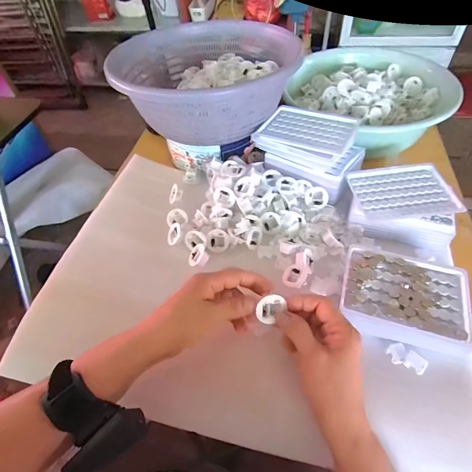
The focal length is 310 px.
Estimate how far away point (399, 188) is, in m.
0.42
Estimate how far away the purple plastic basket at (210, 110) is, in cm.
49.8
